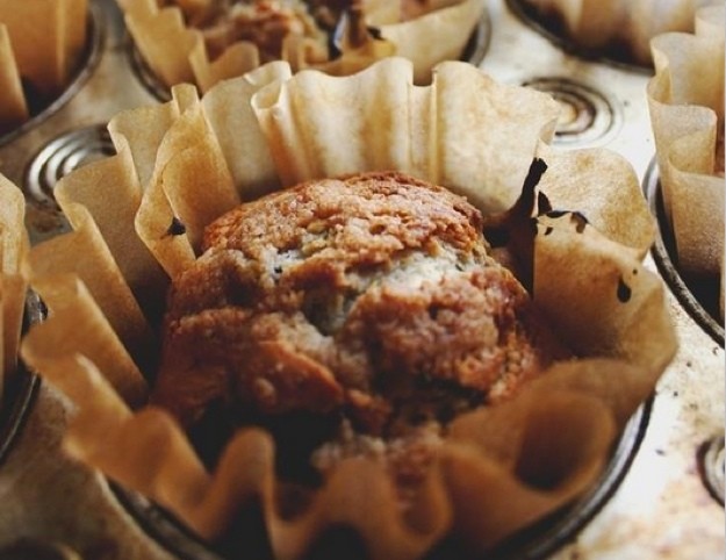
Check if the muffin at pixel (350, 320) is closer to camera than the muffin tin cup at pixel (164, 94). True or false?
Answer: True
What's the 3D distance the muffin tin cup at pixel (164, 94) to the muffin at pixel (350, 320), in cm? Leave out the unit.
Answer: 9.7
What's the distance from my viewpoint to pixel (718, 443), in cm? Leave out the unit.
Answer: 24.9
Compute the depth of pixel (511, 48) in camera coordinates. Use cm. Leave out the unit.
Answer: 33.0
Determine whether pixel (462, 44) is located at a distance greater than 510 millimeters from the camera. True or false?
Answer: False
